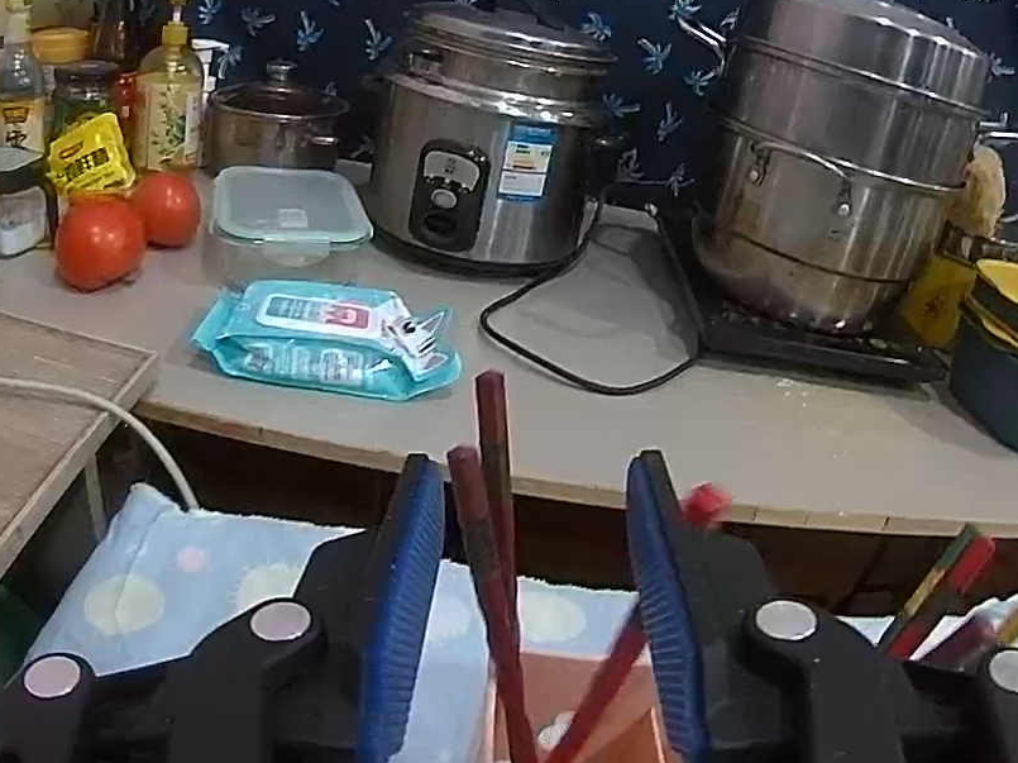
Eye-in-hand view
Along the image's horizontal, which way should someone push the wipes pack to move it toward the rice cooker, left or right?
right
Hauling the rice cooker over to the wipes pack, which side of the rice cooker is the leading side, right or left?
left
